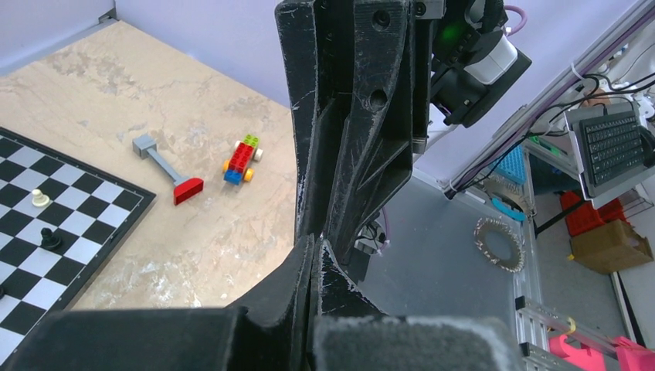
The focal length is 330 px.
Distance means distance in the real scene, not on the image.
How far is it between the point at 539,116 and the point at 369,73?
0.71m

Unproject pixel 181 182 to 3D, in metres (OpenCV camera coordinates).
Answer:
(-0.292, -0.012, 0.640)

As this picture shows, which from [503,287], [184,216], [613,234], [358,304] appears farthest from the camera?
[613,234]

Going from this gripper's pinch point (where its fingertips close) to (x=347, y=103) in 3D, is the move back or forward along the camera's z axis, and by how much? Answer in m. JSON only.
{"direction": "forward", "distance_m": 0.030}

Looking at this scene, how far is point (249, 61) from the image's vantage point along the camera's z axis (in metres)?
0.87

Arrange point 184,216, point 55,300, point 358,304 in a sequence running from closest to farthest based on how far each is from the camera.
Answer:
point 358,304
point 55,300
point 184,216

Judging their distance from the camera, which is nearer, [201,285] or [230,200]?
[201,285]

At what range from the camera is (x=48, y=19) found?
28.65 inches

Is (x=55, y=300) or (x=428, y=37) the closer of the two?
(x=428, y=37)

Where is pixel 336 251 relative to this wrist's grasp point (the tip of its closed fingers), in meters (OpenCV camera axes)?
(0.010, 0.005, 0.005)

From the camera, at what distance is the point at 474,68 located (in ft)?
1.46

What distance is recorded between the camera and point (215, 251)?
2.007 feet

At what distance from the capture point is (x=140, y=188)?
60.4cm

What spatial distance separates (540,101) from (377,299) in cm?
53.8

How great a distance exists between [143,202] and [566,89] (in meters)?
0.84

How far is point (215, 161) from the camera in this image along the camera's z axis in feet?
2.38

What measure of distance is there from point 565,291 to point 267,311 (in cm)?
269.7

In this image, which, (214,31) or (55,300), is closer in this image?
(55,300)

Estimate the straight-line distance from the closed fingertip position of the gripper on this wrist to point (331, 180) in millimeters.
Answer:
41

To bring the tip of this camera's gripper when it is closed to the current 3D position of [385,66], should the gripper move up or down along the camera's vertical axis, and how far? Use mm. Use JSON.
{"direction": "up", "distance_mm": 78}

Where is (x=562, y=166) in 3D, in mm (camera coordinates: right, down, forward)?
(903, -86, 1290)

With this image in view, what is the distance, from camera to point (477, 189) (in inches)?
39.70

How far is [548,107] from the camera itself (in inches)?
27.11

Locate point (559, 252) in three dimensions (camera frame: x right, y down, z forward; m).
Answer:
(1.655, 0.466, 2.397)

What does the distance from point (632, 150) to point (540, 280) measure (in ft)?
1.25

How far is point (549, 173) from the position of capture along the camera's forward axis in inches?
54.98

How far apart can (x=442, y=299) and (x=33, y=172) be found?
0.82m
